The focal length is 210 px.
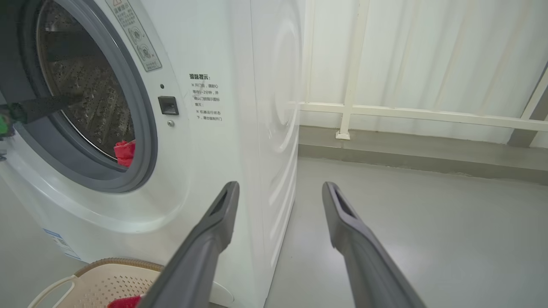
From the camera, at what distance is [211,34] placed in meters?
0.179

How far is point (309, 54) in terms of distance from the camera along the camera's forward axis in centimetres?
93.6

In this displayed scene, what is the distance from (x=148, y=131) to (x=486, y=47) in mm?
1218

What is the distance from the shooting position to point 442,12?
2.559 ft

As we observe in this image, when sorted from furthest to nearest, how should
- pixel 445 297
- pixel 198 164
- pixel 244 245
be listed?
pixel 445 297
pixel 244 245
pixel 198 164

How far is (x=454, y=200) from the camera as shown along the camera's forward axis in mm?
782

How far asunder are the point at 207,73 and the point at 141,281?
45.0 centimetres

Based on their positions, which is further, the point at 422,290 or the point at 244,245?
the point at 422,290

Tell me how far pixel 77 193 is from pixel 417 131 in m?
1.320

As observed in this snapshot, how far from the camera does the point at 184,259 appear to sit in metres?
0.062

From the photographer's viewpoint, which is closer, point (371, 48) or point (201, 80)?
point (201, 80)

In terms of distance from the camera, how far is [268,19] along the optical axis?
0.806ft

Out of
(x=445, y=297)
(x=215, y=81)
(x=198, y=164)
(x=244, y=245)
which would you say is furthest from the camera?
(x=445, y=297)

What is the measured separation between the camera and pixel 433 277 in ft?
1.687

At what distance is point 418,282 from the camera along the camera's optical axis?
50.3cm

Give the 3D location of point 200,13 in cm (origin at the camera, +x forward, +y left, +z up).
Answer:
(17.3, 6.0, 11.5)

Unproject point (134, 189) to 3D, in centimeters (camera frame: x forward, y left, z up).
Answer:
(34.6, 22.9, -6.3)

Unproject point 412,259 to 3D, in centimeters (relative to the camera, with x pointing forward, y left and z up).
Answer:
(56.4, -39.0, -30.0)

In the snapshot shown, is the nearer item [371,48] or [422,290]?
[422,290]

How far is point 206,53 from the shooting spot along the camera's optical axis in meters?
0.188

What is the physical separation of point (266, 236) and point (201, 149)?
0.729 ft

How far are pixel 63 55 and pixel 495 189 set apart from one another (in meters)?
1.467

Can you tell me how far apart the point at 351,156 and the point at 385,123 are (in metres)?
0.292
